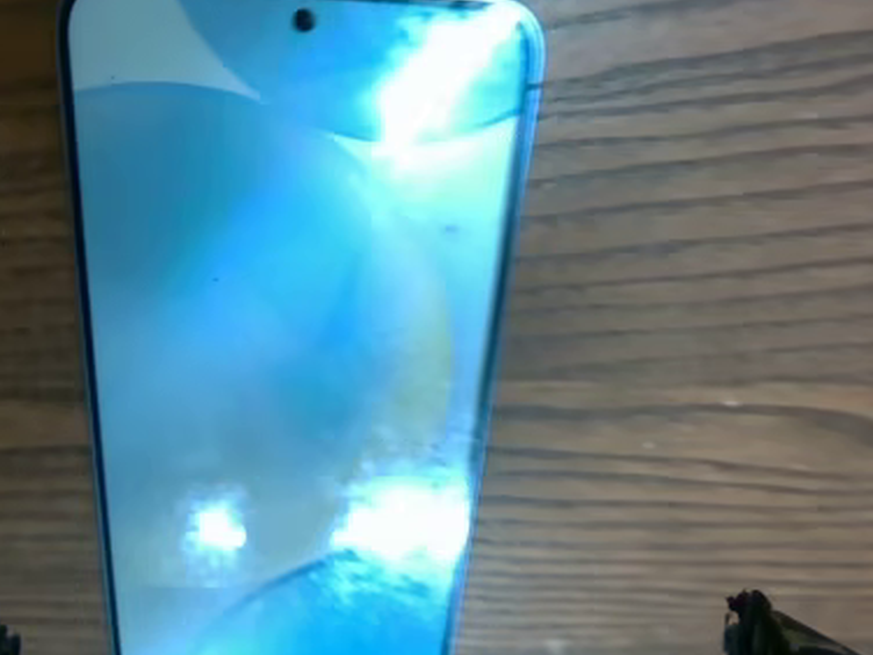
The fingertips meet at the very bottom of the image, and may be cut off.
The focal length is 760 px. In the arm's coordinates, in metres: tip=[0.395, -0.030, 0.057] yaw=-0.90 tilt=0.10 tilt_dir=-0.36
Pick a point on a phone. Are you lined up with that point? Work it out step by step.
Phone: at (302, 117)
Going straight down, the gripper lands at: (345, 439)
Gap right in the picture ≈ -0.007 m
Gap up in the picture ≈ 0.059 m
Picture right, in the arm's axes = (cos(yaw), sin(yaw)) = (cos(-0.90), sin(-0.90)) = (0.622, -0.783)
Picture up, in the arm's axes = (-sin(yaw), cos(yaw)) = (0.783, 0.622)
Move = gap right · picture right + gap up · picture up = -0.007 · (0.622, -0.783) + 0.059 · (0.783, 0.622) = (0.042, 0.042) m
Target = tip + move = (0.395, -0.030) + (0.042, 0.042) = (0.437, 0.012) m
Length of the move = √(0.042² + 0.042²) = 0.059 m
Lined up (within 0.02 m)? 0.059 ≥ 0.02, so no
